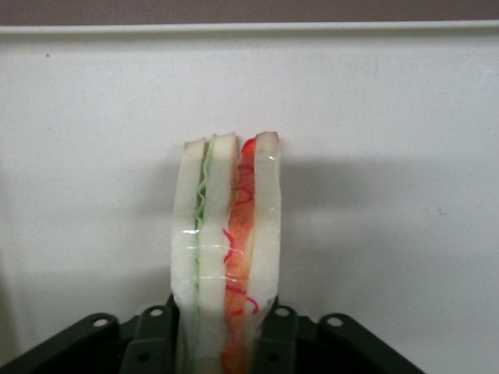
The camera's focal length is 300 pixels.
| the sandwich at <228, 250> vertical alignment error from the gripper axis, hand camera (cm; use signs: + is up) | 3 |
